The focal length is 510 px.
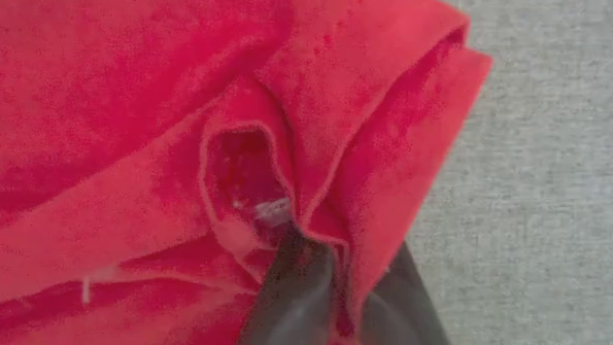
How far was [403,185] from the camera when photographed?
3.52 inches

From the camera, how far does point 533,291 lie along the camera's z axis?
123 millimetres

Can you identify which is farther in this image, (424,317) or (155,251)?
(155,251)

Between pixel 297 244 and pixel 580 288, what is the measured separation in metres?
0.077

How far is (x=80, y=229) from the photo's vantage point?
105mm

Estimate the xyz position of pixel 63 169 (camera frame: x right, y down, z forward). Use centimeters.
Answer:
(-5.1, -0.1, 10.9)

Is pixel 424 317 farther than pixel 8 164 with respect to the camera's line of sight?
No

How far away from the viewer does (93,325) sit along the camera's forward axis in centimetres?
11.5

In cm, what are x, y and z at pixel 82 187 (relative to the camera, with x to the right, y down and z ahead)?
(-4.5, 0.3, 10.4)

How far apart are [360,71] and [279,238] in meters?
0.038

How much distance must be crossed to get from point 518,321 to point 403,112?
67mm

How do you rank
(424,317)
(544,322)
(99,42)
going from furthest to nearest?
(544,322) → (99,42) → (424,317)

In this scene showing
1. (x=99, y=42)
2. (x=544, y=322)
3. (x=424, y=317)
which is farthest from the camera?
(x=544, y=322)

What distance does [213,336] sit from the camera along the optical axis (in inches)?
4.64

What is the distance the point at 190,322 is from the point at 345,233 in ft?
0.157

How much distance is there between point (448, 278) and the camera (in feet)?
0.397

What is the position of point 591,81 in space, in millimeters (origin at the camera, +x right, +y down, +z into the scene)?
(66, -21, 114)

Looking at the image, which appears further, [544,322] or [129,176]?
[544,322]

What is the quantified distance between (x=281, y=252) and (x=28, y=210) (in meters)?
0.055

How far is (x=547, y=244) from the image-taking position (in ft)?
0.397

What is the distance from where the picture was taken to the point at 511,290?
0.403ft

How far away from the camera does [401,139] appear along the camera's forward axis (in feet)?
0.301

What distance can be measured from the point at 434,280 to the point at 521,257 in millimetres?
22
